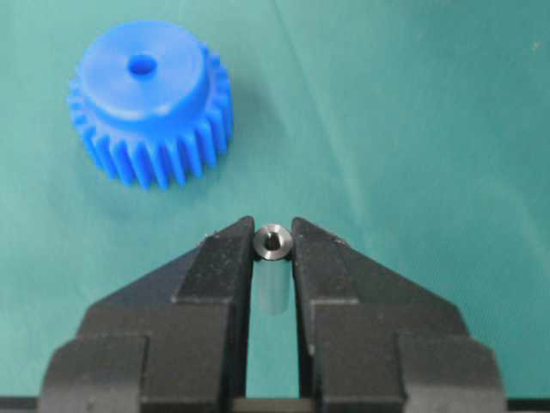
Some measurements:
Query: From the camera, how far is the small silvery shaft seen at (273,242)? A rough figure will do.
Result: Approximately 16 cm
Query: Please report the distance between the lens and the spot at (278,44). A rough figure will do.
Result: Approximately 33 cm
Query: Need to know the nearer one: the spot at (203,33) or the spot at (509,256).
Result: The spot at (509,256)
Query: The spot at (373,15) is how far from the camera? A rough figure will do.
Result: Approximately 34 cm
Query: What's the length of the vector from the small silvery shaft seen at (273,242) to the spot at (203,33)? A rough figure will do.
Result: Approximately 21 cm
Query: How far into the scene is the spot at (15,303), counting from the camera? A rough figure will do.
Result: Approximately 25 cm
